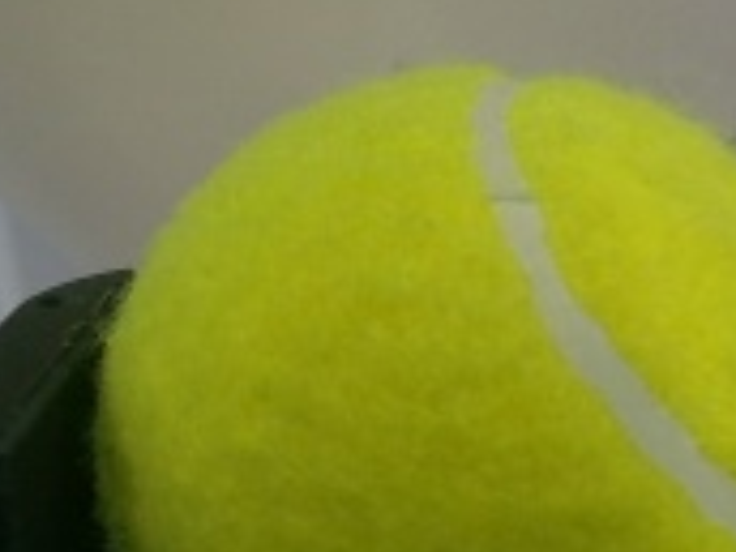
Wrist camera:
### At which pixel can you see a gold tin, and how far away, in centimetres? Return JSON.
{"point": null, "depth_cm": null}

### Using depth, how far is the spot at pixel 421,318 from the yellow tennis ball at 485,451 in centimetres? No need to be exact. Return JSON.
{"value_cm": 1}

